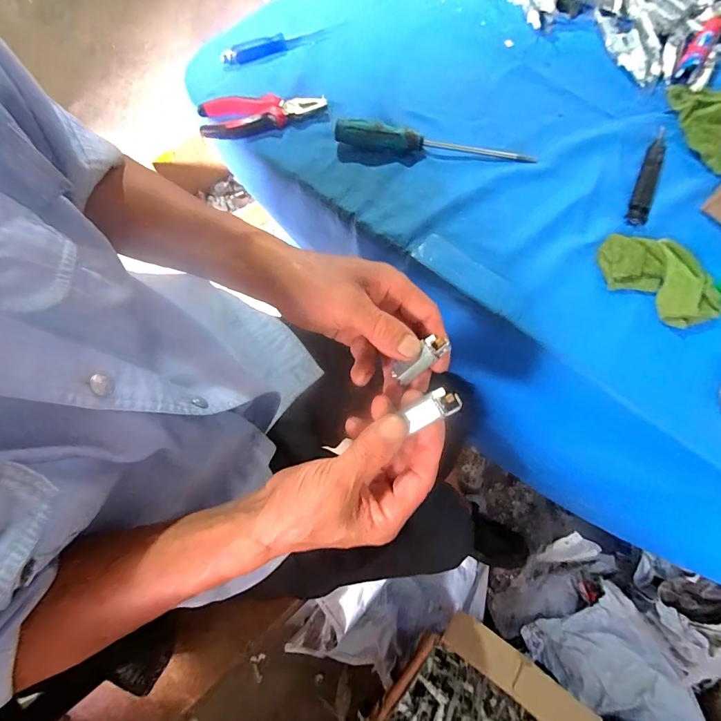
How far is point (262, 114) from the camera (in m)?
0.492
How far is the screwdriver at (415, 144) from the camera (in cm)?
47.6
